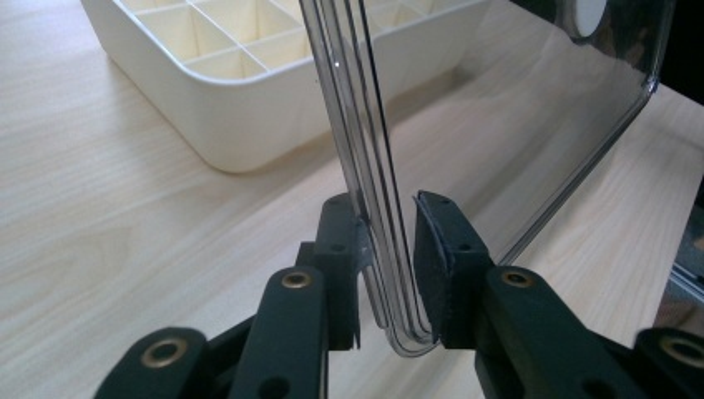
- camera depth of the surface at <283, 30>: 29.0 cm
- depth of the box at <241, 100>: 18.3 cm
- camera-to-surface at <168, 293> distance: 18.5 cm
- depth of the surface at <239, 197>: 22.8 cm
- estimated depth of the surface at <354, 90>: 7.5 cm
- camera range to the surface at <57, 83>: 25.5 cm
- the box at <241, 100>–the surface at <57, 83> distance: 17.4 cm
